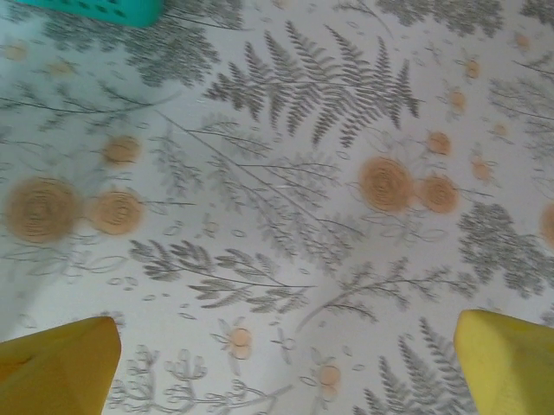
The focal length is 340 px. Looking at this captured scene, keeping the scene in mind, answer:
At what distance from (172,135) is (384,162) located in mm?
145

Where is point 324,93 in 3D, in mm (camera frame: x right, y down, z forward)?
(32, -82, 242)

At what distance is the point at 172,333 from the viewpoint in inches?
7.51

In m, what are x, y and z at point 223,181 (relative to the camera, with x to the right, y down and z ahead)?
(-0.036, -0.017, 0.215)

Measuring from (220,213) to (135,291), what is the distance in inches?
2.60

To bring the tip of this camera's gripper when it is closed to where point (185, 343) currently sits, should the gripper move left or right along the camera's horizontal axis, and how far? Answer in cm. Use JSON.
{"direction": "left", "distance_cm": 5.5}

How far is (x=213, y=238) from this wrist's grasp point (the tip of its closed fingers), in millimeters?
121

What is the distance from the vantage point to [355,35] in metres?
0.258

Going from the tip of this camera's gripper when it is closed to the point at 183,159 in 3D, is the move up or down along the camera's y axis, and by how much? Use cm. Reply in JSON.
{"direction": "up", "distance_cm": 6.5}

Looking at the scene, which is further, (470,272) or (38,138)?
(470,272)

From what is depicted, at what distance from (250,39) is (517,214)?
0.772 ft

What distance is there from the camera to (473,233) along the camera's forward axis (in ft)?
0.785

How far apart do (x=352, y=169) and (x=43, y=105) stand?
0.659 feet

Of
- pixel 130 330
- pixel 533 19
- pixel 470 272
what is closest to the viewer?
pixel 130 330

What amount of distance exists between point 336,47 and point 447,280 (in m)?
0.187

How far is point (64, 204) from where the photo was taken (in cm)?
19.5

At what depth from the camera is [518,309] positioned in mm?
232

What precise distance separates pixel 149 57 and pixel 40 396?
21.4 cm

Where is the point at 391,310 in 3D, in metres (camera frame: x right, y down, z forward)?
(0.072, 0.066, 0.216)

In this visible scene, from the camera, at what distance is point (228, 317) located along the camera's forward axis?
0.649ft

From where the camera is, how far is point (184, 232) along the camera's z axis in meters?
0.204

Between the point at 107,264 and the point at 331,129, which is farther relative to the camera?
the point at 331,129

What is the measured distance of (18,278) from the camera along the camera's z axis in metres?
0.183

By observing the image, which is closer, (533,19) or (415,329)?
(415,329)

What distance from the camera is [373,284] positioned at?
218mm

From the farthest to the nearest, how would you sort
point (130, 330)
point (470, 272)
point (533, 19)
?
1. point (533, 19)
2. point (470, 272)
3. point (130, 330)

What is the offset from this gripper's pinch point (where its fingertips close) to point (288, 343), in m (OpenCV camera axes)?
(0.003, 0.047, 0.107)
